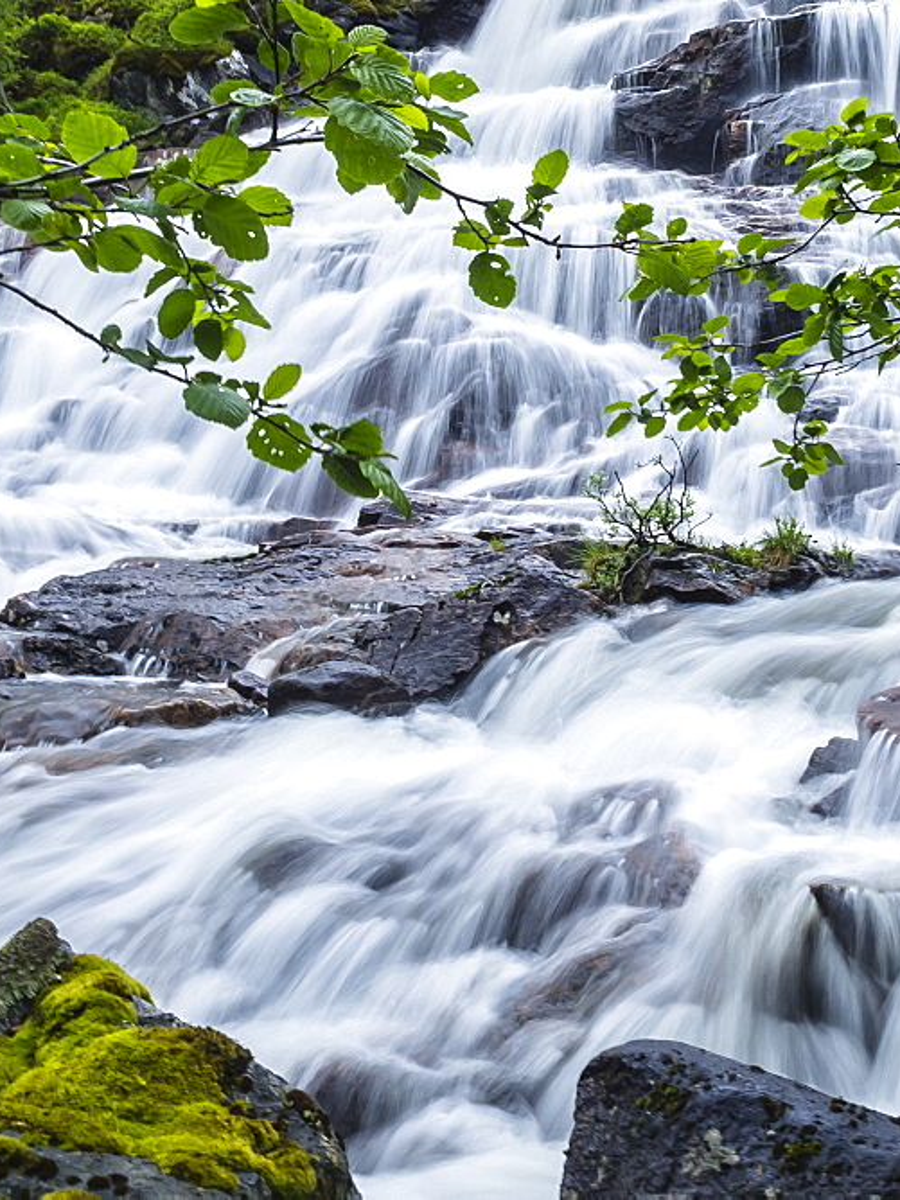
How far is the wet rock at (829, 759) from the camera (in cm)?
501.8
